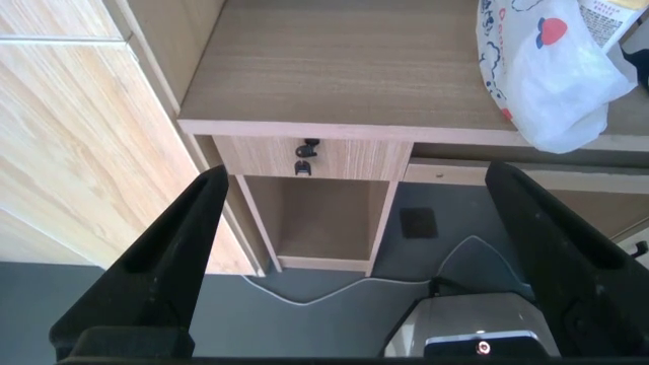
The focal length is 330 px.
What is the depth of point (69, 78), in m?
0.378
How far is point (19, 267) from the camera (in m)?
1.027
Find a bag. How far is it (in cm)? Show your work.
Pixel: (553, 77)
Edges: (495, 100), (588, 33)
Apparent span = sqrt((588 - 495)^2 + (100 - 33)^2) = 115 px
Actual span: about 11.7 cm
Distance from the camera = focal length * actual span / apparent span = 330 * 11.7 / 115 = 33.6 cm
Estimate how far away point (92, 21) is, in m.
0.318
